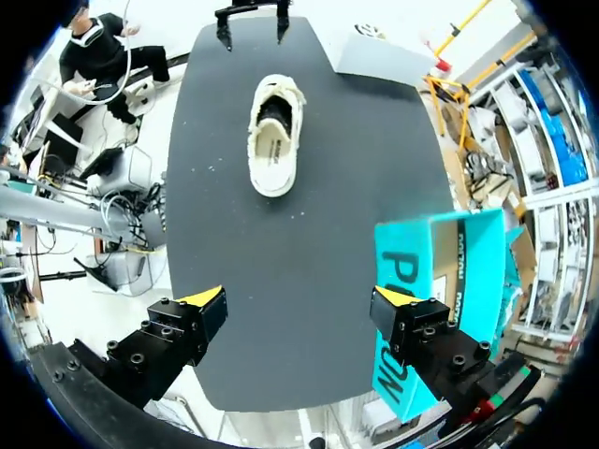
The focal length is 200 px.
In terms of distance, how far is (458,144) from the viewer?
1.332m

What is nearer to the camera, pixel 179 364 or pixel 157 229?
pixel 179 364

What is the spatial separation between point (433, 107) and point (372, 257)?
194.1 cm

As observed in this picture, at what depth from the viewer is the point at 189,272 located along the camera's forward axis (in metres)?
0.318

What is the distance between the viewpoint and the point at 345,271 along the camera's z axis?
357mm

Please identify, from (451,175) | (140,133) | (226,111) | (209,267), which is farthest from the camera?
(451,175)

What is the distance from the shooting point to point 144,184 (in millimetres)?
856

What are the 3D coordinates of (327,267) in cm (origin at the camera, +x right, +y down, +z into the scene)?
(4.9, 8.3, 35.3)

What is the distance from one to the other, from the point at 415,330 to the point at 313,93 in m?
0.471

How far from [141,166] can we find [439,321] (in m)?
1.264

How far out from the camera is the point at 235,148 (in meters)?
0.351

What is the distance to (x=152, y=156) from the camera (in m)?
0.976

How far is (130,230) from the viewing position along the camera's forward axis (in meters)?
0.746

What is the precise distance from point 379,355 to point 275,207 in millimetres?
380

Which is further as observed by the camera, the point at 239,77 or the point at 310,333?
the point at 239,77

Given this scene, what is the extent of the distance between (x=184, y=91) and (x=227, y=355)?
0.611 meters

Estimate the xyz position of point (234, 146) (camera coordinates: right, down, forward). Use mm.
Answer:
(-128, -147, 351)

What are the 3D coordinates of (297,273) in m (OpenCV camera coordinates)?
(-0.006, 0.092, 0.345)

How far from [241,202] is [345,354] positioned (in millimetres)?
375

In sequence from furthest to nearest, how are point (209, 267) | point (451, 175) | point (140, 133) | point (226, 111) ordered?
point (451, 175), point (140, 133), point (226, 111), point (209, 267)

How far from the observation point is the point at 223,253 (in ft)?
1.085

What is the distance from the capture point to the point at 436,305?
7.1 cm
